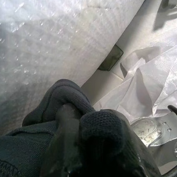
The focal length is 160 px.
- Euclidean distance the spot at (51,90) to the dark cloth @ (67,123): 36 millimeters
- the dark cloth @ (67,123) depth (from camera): 77 millimeters
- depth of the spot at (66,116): 90 millimeters
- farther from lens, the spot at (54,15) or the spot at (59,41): The spot at (59,41)
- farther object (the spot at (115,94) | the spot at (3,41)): The spot at (115,94)
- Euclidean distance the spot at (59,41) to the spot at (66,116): 64 millimeters
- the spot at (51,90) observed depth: 106 millimeters
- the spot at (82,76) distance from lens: 237 millimeters
